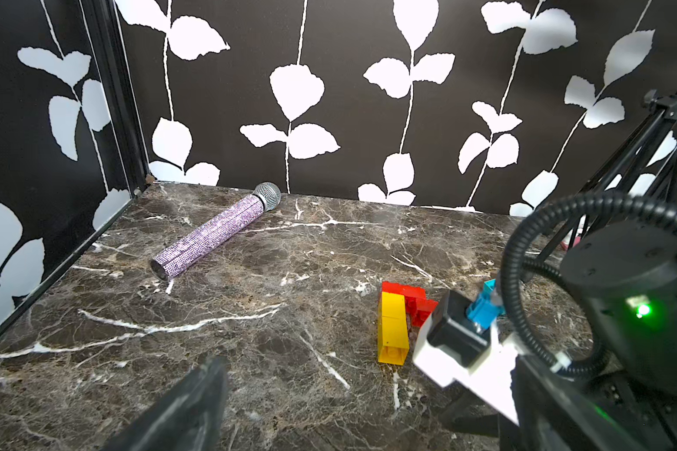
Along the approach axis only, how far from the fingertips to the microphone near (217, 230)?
The microphone near (217, 230) is 31.3 cm ahead.

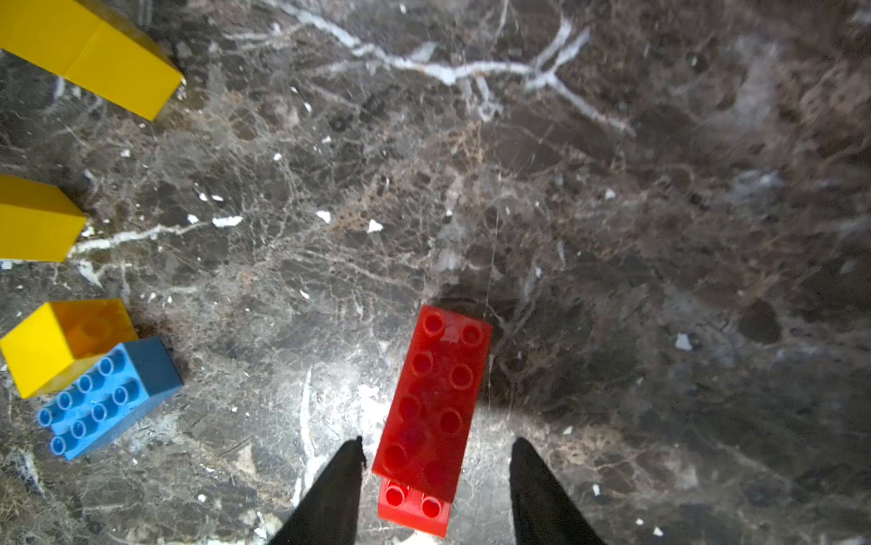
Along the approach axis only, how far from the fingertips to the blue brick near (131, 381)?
The blue brick near (131, 381) is 5.6 cm ahead.

